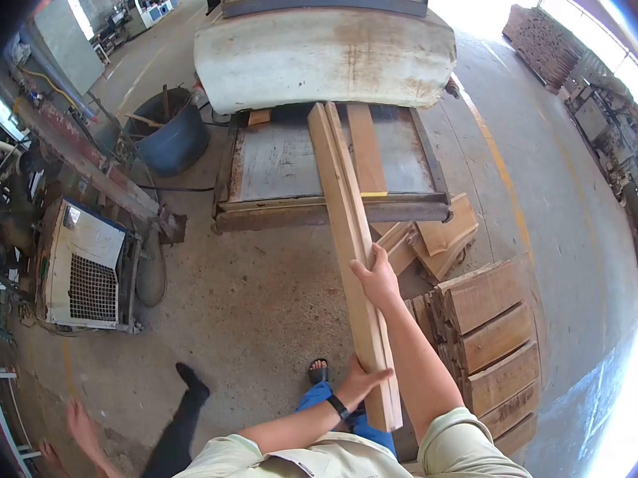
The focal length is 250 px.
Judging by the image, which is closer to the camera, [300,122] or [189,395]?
[300,122]

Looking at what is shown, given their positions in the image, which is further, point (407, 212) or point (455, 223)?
point (455, 223)

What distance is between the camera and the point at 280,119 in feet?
2.508

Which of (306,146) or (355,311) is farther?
(306,146)

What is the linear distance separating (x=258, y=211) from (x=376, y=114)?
1.737ft

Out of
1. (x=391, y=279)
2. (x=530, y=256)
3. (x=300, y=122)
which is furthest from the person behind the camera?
(x=530, y=256)

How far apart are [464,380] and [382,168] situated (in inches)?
40.16

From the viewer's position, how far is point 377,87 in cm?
63.9

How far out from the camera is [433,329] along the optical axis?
1163mm

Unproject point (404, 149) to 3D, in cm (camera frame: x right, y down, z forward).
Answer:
(27.8, -29.8, 73.8)

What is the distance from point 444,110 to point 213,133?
2.172 m

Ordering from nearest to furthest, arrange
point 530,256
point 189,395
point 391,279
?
point 391,279, point 189,395, point 530,256

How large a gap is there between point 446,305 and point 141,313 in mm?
1933

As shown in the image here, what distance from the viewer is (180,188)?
5.565 feet

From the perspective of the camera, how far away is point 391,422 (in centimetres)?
40.0

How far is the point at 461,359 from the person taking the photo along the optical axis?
904 millimetres

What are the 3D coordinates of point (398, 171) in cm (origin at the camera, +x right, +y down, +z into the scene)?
(23.7, -20.6, 69.7)

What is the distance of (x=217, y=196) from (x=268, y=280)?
85.5 centimetres

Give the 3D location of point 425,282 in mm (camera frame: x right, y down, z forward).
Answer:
(641, 255, 1365)

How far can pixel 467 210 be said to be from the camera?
140.1 cm

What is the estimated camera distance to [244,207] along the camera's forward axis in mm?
681

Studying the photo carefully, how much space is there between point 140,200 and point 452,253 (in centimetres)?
187.0

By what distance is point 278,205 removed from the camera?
673 mm
